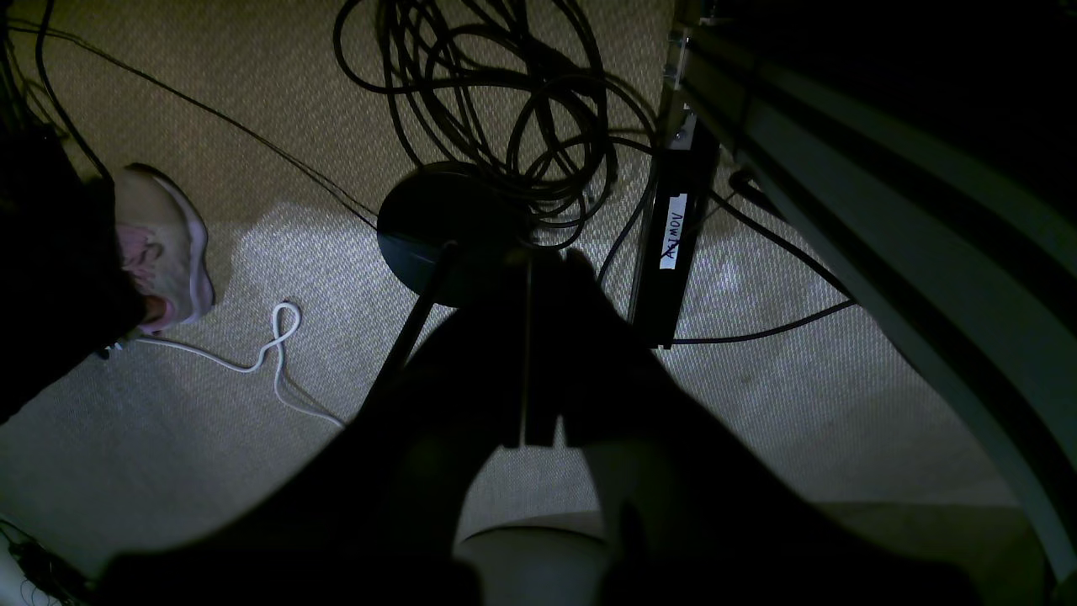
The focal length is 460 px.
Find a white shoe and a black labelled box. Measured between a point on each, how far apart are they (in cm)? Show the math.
White shoe: pixel (167, 245), depth: about 80.3 cm
Black labelled box: pixel (672, 245), depth: about 75.7 cm
Difference across the image: about 88.0 cm
Depth difference = 80.3 - 75.7 = 4.6 cm
Straight-line distance = sqrt(difference across the image^2 + depth difference^2) = sqrt(88.0^2 + 4.6^2) = 88.1 cm
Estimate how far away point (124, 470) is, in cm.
124.5
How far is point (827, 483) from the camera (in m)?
1.07
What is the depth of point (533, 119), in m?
0.69
